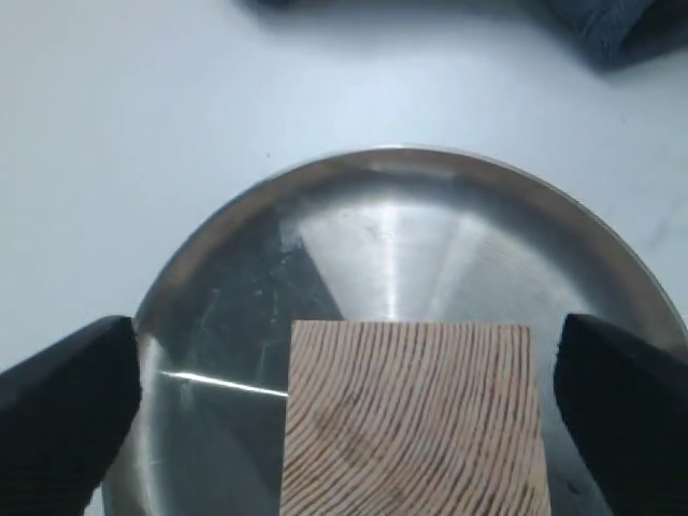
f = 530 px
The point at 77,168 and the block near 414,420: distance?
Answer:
262 mm
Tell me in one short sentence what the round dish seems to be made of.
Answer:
It seems to be made of shiny metal.
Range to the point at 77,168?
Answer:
324 mm
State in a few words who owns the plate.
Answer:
Can't tell from the photo.
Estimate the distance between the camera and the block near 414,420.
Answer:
163 mm
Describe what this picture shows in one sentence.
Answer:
A block with a striped wood grain sits on a round, shiny metal plate on a white surface, with dark gripper fingers at either side and dark items at the top edge.
